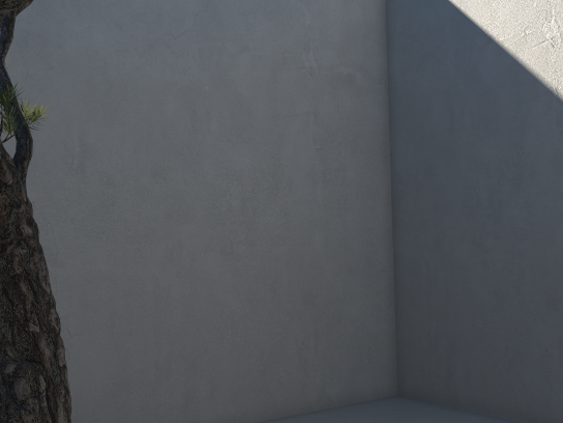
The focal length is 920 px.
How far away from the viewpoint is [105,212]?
15.0ft

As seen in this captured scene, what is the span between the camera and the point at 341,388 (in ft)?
17.4

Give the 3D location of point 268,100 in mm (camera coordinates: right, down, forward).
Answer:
(-69, -614, 5084)

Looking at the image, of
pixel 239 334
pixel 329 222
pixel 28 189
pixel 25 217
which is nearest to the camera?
pixel 25 217

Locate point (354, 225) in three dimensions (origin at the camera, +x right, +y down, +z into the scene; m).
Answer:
(0.43, 0.08, 5.39)

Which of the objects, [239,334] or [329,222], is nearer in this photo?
[239,334]

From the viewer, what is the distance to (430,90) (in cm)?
523

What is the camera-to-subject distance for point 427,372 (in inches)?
209

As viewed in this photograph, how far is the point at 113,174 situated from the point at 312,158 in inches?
46.9

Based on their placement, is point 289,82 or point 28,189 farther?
point 289,82

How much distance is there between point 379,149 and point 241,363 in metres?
1.53

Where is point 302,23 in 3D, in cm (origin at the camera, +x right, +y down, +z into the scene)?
(12, -107, 522)

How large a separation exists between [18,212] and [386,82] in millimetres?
4300

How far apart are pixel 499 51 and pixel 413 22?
28.9 inches

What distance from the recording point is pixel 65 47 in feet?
14.7

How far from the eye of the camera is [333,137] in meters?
5.32

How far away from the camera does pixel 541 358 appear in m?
4.57

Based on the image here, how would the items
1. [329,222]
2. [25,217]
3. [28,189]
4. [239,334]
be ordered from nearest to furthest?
[25,217] < [28,189] < [239,334] < [329,222]

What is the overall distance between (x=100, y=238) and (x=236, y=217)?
0.76 metres

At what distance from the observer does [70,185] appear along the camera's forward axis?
4.48m

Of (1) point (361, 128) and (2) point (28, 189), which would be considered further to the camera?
(1) point (361, 128)

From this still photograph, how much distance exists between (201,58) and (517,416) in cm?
251

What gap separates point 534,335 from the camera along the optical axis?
4.60 metres
